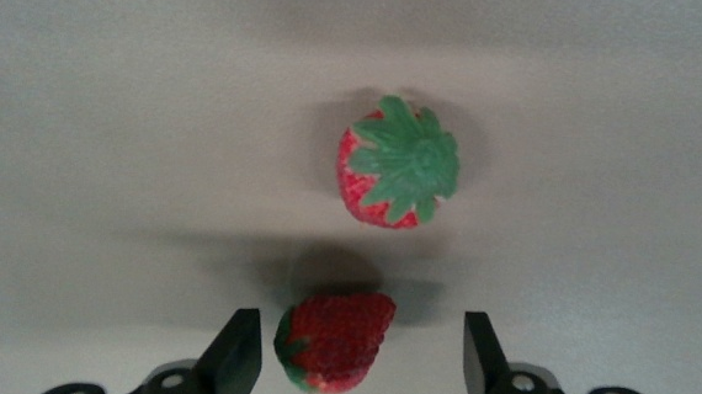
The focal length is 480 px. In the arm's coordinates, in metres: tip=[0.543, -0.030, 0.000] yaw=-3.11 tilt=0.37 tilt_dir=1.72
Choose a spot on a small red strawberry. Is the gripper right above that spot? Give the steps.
Small red strawberry: at (329, 335)
Spot straight below the gripper: (365, 331)
Gap right in the image: about -0.011 m
Gap up in the image: about 0.013 m
Image right, in the arm's axes = (cos(yaw), sin(yaw)) = (cos(-3.11), sin(-3.11)) = (-1.000, -0.032)
Image up, in the arm's axes = (-sin(yaw), cos(yaw)) = (0.032, -1.000)
Move = gap right * image right + gap up * image up = -0.011 * (-1.000, -0.032) + 0.013 * (0.032, -1.000) = (0.011, -0.013) m
Target = tip + move = (0.543, -0.030) + (0.011, -0.013) = (0.554, -0.043) m
Length of the move = sqrt(0.011^2 + (-0.013)^2) = 0.017 m
Lined up (within 0.02 m)? 0.017 < 0.02, so yes
